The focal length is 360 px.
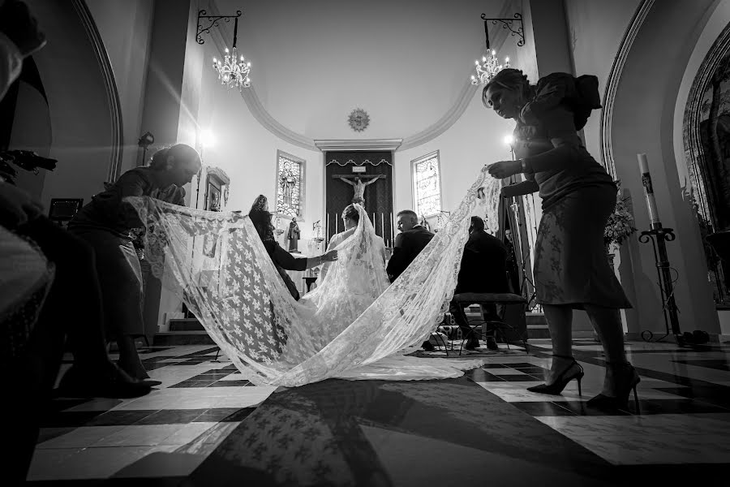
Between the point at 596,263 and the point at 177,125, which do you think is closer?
the point at 596,263

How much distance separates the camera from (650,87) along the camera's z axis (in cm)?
432

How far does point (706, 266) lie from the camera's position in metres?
3.97

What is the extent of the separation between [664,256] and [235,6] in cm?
806

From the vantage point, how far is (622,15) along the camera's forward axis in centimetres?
424

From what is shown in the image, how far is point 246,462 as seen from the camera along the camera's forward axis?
0.88 metres

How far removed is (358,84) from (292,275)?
5455 mm

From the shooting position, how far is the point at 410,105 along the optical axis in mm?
10570

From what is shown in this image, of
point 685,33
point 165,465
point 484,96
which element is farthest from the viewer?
point 685,33

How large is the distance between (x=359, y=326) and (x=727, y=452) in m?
1.43

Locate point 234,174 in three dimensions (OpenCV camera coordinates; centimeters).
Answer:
(-292, -153, 812)

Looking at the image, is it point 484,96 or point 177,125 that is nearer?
point 484,96

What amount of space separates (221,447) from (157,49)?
6.05 meters

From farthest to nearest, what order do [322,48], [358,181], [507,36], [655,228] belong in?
1. [358,181]
2. [322,48]
3. [507,36]
4. [655,228]

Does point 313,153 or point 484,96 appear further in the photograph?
point 313,153

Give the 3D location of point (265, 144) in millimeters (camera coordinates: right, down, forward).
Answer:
(-2731, -2708, 10023)

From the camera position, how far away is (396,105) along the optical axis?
1066 cm

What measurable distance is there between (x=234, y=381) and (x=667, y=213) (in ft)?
15.9

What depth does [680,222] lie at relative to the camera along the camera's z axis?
4.13 metres

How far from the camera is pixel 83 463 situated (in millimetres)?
875

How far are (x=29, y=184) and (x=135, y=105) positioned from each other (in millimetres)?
1547

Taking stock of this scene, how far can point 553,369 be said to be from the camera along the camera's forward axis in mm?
1574

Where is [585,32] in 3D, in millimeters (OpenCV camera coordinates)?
(2941, -2811, 4871)
